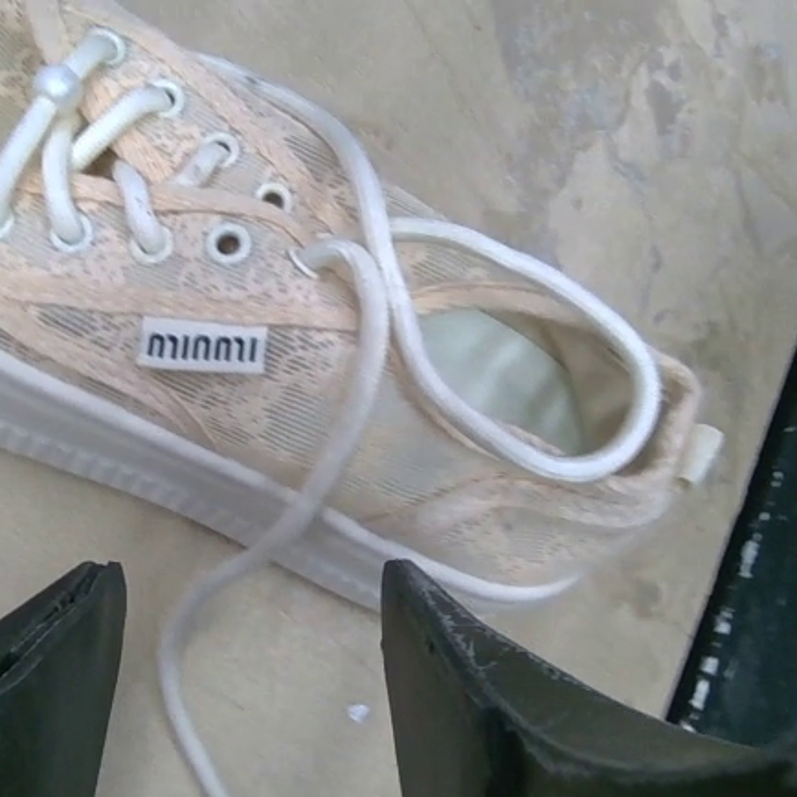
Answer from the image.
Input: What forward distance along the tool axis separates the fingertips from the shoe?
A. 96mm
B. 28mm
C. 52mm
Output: C
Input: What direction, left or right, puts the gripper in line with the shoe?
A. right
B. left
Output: B
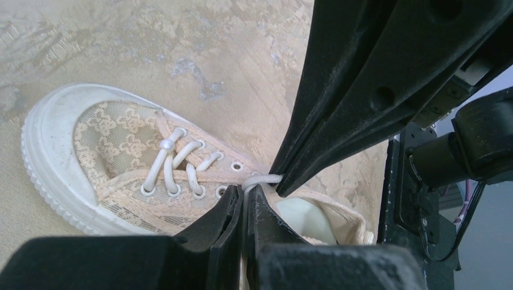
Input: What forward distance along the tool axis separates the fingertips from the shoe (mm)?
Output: 14mm
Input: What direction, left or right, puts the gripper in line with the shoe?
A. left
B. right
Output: A
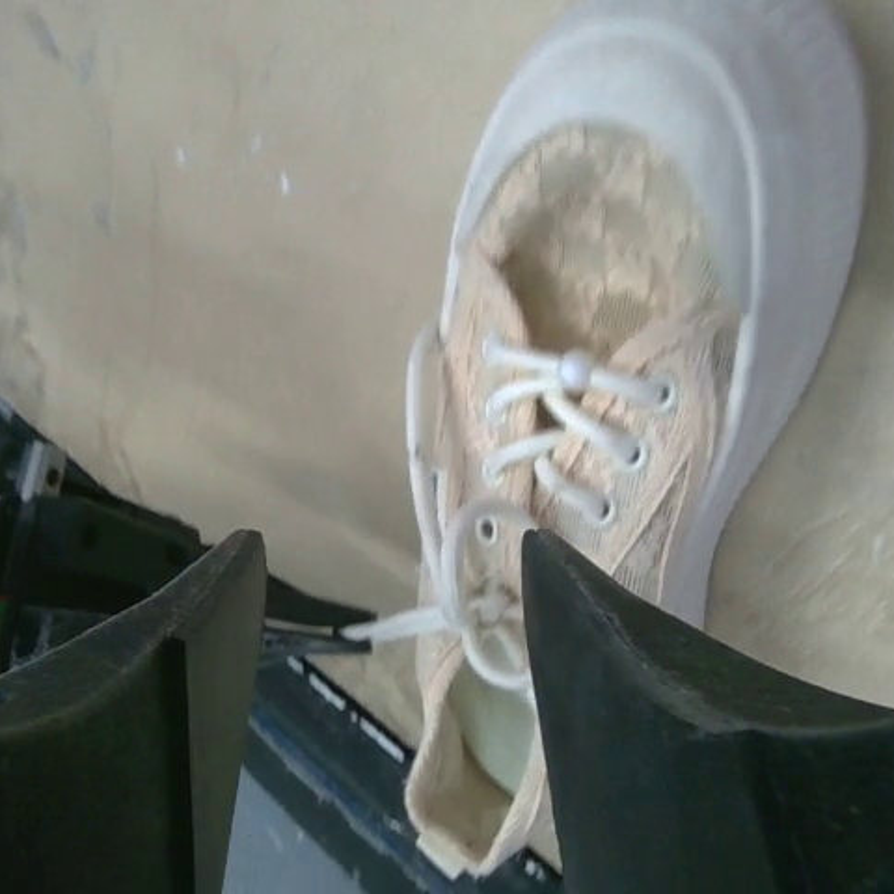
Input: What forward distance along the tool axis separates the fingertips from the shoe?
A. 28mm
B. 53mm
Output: B
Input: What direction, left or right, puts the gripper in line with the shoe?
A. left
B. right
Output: B
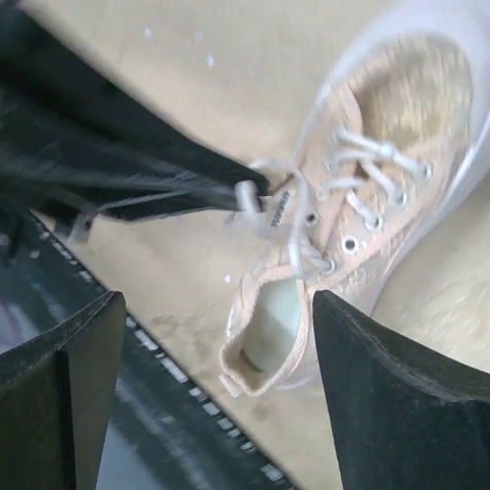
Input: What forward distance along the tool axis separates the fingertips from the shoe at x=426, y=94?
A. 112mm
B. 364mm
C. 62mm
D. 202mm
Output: A
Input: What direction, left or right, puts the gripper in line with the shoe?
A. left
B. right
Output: B
